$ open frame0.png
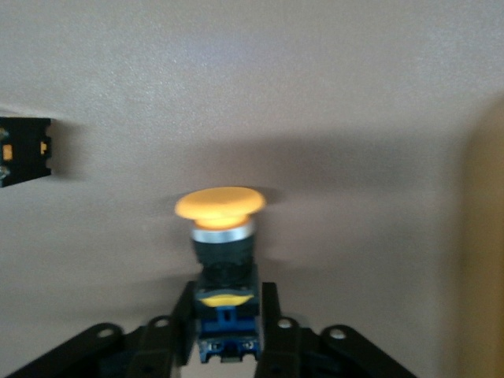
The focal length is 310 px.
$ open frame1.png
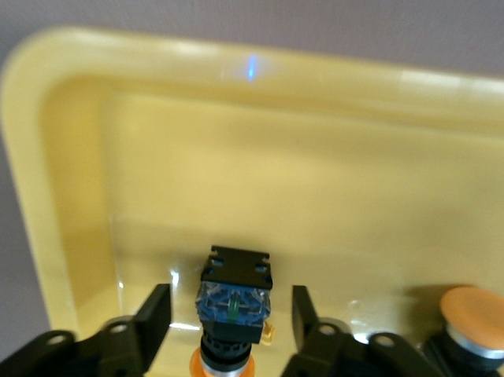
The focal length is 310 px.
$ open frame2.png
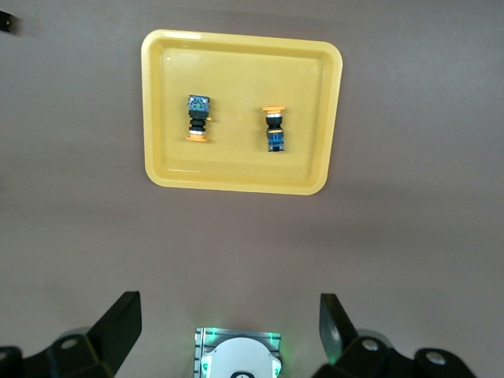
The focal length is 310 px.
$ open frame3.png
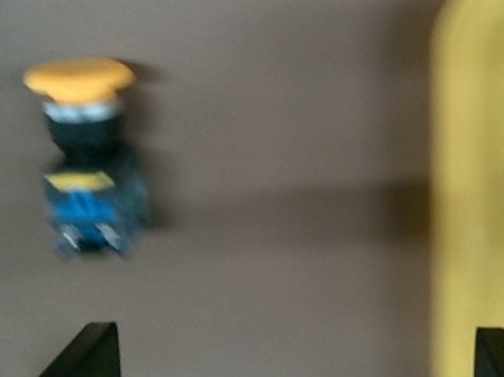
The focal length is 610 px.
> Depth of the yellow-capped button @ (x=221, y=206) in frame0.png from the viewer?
13 centimeters, roughly.
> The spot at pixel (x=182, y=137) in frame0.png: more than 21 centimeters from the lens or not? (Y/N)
N.
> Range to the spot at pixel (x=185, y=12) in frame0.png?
Roughly 14 centimeters.
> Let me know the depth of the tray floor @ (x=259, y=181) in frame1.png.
The depth is 15 centimeters.
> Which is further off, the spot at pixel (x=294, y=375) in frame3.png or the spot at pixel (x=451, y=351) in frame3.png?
The spot at pixel (x=294, y=375) in frame3.png is the farther one.
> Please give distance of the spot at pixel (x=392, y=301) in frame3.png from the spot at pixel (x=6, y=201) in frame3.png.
18 centimeters or so.
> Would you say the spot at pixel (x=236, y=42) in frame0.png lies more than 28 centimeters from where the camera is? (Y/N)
N.
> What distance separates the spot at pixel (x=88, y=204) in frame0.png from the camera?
Roughly 16 centimeters from the viewpoint.
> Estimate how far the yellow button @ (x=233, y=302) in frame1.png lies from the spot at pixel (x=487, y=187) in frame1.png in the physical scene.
That's roughly 14 centimeters.
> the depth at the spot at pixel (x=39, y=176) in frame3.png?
About 29 centimeters.
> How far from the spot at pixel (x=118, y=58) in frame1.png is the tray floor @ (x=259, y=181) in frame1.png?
I'd say 8 centimeters.
